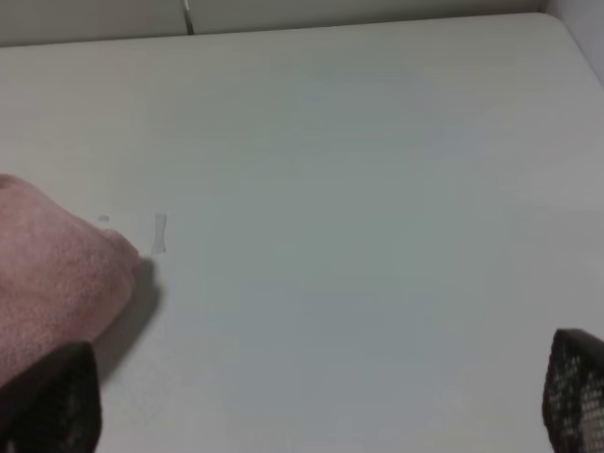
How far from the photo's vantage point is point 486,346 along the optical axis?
0.39 metres

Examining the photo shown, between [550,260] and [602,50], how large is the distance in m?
0.27

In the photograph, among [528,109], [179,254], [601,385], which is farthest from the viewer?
[528,109]

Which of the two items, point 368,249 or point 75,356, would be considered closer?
point 75,356

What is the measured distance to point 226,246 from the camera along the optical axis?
1.503ft

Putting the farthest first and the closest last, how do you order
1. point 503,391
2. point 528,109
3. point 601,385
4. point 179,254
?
point 528,109 → point 179,254 → point 503,391 → point 601,385

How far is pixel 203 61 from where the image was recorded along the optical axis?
62.5 cm

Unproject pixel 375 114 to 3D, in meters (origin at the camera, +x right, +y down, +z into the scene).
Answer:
(0.070, -0.108, 0.559)

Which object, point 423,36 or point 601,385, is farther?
point 423,36

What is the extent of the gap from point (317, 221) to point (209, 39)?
29.5 cm

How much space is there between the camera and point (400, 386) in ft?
1.23

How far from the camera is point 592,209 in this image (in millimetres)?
465

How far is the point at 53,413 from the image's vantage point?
0.324 feet

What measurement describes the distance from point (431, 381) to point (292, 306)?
0.354ft

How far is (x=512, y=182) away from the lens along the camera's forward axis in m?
0.49

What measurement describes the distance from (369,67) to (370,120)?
8.6cm

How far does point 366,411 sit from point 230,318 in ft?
0.38

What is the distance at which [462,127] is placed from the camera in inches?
21.28

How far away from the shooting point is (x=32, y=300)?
1.211ft

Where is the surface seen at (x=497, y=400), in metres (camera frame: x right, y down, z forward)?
(0.121, 0.108, 0.363)

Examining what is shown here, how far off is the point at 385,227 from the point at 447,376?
132 mm

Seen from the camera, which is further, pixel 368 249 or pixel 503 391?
pixel 368 249

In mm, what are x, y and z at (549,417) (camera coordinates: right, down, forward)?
(50, 39, 120)
